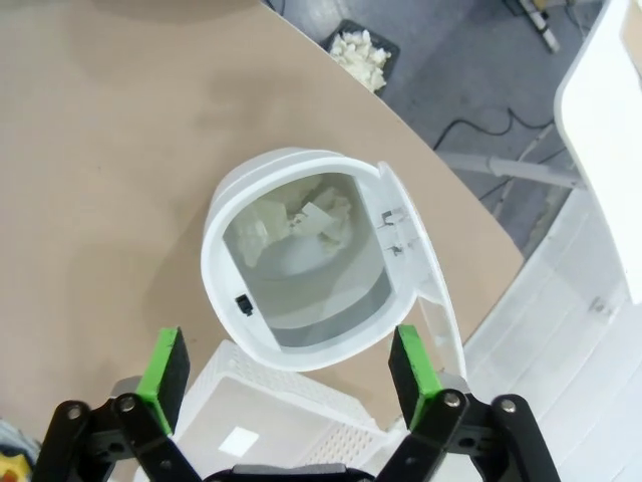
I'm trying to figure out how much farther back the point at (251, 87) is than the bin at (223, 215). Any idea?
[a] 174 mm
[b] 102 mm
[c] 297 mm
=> [b] 102 mm
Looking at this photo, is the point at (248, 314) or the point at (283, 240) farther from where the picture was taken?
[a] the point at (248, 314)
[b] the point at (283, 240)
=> [b] the point at (283, 240)
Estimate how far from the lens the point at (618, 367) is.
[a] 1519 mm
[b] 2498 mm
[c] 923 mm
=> [c] 923 mm
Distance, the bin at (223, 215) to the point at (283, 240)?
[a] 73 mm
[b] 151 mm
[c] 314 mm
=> [b] 151 mm
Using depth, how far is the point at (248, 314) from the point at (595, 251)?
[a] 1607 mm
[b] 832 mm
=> [a] 1607 mm
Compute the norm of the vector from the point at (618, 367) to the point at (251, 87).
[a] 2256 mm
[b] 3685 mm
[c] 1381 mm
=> [c] 1381 mm
